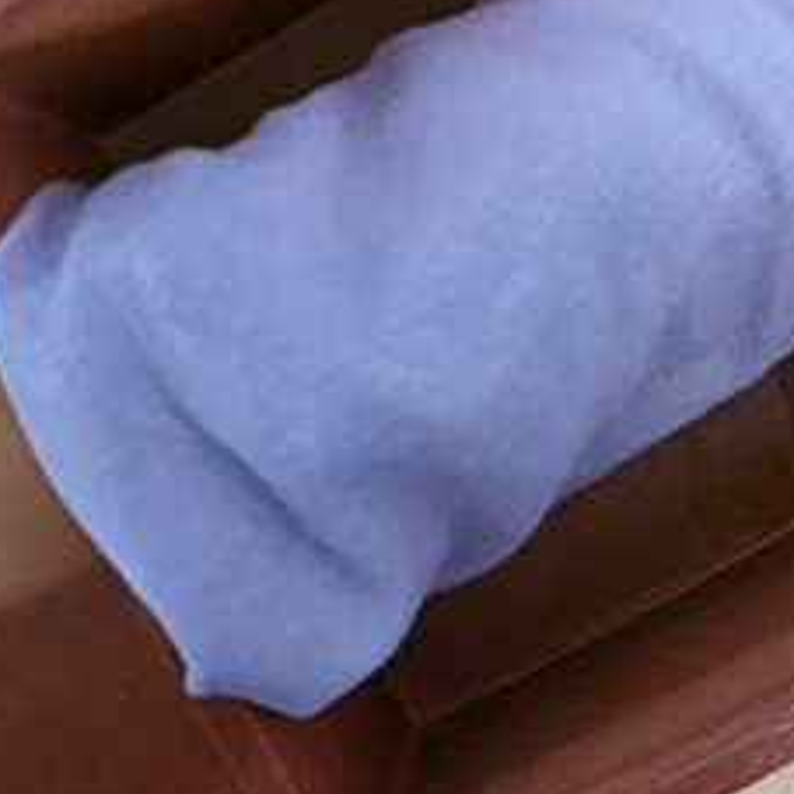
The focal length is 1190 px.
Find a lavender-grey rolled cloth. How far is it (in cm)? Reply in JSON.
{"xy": [540, 239], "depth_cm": 8.2}
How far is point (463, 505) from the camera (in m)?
0.087
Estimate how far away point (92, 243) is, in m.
0.090
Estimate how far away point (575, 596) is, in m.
0.129
